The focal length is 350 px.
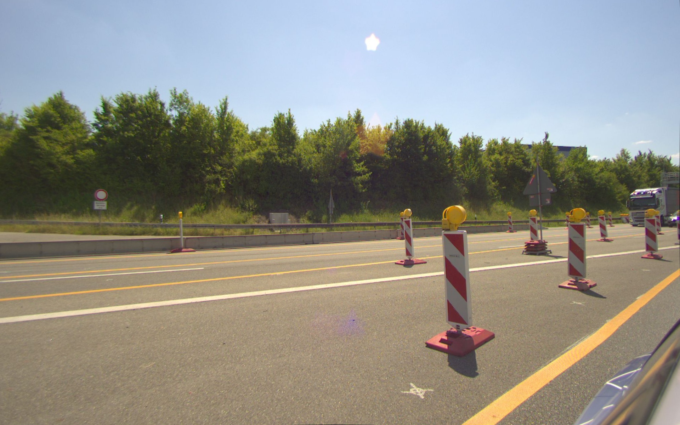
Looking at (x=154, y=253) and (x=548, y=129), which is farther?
(x=548, y=129)

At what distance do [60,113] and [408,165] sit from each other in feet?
112

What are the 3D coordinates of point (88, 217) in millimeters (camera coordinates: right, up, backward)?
(-16911, -573, -24011)

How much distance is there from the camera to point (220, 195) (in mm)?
30850

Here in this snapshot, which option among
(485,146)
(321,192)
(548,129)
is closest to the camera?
(321,192)

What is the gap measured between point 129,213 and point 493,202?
40049mm

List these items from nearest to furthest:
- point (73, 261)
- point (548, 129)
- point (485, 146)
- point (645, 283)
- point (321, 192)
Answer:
point (645, 283)
point (73, 261)
point (321, 192)
point (485, 146)
point (548, 129)

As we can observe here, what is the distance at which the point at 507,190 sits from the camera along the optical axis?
4913cm

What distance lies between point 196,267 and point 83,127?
3309cm

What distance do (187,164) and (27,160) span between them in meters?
12.5

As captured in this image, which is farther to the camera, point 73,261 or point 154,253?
point 154,253

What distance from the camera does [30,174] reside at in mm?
29996

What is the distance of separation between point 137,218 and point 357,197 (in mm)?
19677

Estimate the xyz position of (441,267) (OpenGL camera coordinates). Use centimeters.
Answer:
(279, -149, -925)

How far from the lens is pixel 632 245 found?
14.3m

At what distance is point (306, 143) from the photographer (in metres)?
37.8

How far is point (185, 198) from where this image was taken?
3027cm

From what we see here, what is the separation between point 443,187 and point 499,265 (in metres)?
34.4

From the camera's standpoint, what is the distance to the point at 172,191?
30722mm

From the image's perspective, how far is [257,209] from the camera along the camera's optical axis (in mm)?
29878

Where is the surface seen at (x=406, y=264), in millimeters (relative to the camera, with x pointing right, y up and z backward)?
(1954, -1486, -9623)

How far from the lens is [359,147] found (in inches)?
1471

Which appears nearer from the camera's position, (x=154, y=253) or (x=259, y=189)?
(x=154, y=253)
